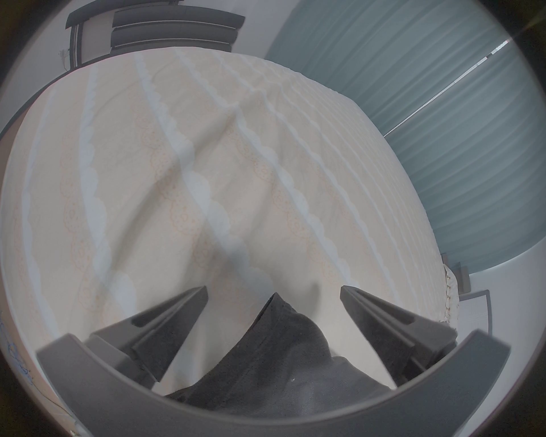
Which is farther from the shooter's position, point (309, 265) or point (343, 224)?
point (343, 224)

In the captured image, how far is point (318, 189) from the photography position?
166 mm

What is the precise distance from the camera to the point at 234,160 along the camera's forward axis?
12.4 centimetres

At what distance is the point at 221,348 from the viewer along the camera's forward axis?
0.237 feet

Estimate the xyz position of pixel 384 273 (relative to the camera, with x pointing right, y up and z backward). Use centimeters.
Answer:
(17.0, -8.4, -18.3)

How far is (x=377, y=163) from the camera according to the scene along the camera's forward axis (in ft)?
1.18

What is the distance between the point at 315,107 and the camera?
0.935 feet

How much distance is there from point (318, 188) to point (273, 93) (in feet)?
0.67

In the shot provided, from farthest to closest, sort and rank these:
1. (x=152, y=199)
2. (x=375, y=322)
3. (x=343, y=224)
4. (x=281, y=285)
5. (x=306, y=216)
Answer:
(x=343, y=224) → (x=306, y=216) → (x=281, y=285) → (x=152, y=199) → (x=375, y=322)

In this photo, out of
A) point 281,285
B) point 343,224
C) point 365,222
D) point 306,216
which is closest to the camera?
point 281,285

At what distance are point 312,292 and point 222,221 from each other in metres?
0.10

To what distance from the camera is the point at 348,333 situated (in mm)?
120

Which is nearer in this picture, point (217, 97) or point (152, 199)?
point (152, 199)

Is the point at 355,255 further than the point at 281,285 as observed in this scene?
Yes

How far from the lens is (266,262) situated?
4.24 inches

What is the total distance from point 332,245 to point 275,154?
11.4 centimetres

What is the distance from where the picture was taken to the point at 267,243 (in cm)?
11.3

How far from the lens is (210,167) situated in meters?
0.11

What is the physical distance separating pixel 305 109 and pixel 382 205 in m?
0.25

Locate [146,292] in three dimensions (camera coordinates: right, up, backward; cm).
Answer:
(-7.3, -4.4, -6.4)

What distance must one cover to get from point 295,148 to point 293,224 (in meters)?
0.10

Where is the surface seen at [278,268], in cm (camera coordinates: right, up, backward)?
(0.5, -3.9, -11.1)

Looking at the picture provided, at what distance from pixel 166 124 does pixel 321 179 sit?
7.05 inches
